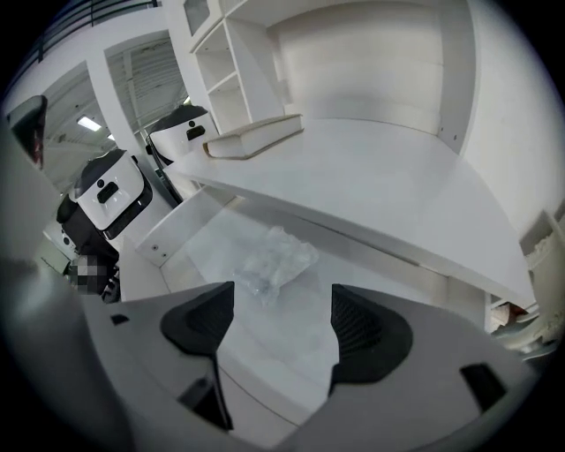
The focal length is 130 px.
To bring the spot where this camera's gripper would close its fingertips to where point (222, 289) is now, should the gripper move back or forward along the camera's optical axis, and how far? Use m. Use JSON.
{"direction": "back", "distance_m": 0.031}

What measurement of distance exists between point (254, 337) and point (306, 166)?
23.2cm

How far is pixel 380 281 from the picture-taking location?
150mm

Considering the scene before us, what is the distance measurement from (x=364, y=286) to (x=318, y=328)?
0.081 meters

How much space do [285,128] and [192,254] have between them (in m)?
0.353

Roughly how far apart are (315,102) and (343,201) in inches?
25.06

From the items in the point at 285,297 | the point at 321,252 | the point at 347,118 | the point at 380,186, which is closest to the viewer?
the point at 380,186

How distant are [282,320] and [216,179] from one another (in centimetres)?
22.1

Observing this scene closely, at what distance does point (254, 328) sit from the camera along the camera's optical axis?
0.477ft

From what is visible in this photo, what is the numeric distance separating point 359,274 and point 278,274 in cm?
11.6

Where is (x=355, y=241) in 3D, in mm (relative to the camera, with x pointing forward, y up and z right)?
(201, -32, 119)

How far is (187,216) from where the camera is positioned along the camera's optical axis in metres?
0.278

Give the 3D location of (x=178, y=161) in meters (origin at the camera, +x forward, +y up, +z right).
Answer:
(0.457, 0.257, -0.443)

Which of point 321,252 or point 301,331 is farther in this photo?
point 321,252

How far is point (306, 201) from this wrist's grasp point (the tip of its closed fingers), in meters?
0.077

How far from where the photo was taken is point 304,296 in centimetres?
16.4

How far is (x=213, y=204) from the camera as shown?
324mm

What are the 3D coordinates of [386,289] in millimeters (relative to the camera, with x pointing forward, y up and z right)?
(141, -90, 139)

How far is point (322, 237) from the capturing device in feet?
0.719

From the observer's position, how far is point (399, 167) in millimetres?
133

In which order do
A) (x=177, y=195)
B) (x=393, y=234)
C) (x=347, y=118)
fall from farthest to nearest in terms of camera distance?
1. (x=177, y=195)
2. (x=347, y=118)
3. (x=393, y=234)

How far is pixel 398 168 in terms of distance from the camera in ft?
0.436

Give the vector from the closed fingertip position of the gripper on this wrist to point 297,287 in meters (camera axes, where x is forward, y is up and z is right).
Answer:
(0.067, -0.038, 0.029)

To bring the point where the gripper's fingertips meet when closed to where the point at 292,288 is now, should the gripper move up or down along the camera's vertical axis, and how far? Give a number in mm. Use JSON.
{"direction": "down", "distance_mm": 40}

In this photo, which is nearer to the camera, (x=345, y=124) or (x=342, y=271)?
(x=342, y=271)

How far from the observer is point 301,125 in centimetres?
31.3

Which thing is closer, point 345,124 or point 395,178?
point 395,178
